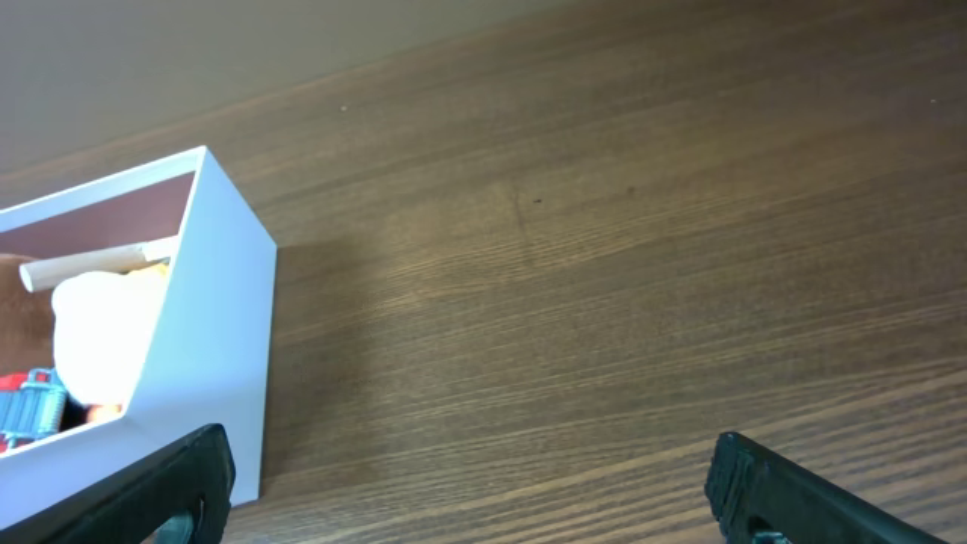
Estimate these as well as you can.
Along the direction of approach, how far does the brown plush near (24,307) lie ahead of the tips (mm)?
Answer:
around 162mm
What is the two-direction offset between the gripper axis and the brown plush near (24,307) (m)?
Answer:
left 0.252m and down 0.059m
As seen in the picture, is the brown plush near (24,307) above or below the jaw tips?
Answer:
above
